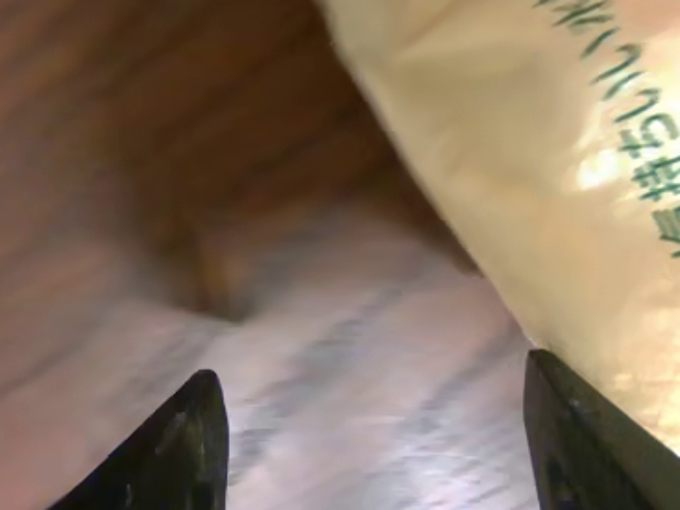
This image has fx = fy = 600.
Check whether the yellow snack bag at (658, 85) sits less than 4 centimetres away from the jaw tips.
A) No B) Yes
A
